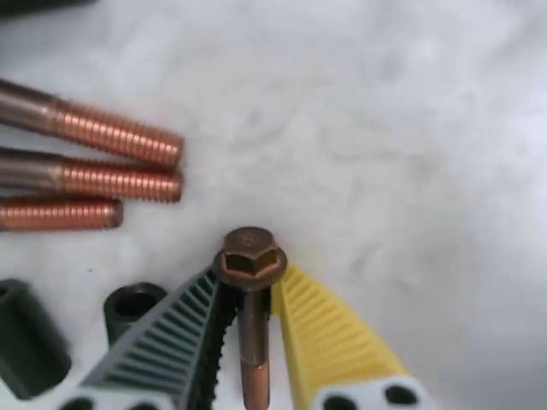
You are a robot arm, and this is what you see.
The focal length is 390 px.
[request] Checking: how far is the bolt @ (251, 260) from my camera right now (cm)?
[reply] 10.7 cm.
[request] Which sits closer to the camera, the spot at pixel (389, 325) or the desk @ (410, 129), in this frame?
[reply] The desk @ (410, 129).
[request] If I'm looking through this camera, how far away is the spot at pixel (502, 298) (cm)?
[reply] 13.2 cm.
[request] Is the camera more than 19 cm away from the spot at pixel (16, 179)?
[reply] No.
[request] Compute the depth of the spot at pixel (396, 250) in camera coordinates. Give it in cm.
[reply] 12.6 cm.
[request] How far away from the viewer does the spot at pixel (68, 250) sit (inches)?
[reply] 5.0 in.
